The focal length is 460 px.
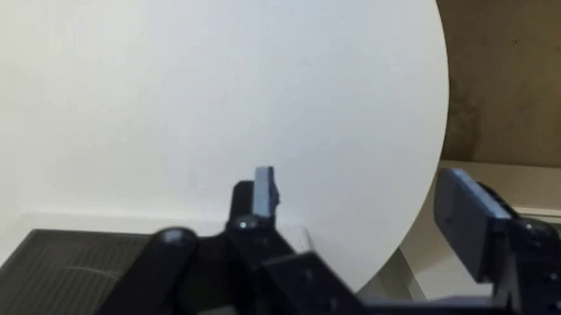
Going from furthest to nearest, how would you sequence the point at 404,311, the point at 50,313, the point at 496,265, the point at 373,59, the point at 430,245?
the point at 430,245
the point at 373,59
the point at 50,313
the point at 496,265
the point at 404,311

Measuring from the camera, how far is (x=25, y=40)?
0.65 metres

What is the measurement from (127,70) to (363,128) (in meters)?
0.37

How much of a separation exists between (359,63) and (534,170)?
3.587 feet

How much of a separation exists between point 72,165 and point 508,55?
1236 mm

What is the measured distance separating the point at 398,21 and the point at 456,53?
0.80 m

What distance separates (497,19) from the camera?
4.384 feet

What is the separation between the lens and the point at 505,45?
4.488 feet

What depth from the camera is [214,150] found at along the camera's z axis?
2.377 feet

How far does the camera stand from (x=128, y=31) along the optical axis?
64.8 centimetres

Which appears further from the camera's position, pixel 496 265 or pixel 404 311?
pixel 496 265

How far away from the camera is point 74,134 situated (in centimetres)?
70.3

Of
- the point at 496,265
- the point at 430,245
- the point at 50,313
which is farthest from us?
the point at 430,245

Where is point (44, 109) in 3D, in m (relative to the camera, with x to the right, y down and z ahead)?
(-0.354, -0.072, 0.686)

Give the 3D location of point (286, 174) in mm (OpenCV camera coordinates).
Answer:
(9, 27, 746)

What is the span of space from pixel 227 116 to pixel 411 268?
50.7cm

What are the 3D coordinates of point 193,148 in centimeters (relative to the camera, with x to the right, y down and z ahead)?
(-13.6, -1.5, 72.2)

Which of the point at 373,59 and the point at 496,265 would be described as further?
the point at 373,59

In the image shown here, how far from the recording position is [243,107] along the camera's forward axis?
2.299ft

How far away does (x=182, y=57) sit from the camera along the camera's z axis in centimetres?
66.7

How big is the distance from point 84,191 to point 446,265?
706mm

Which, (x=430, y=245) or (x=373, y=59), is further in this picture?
(x=430, y=245)

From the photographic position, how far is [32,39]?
0.65m
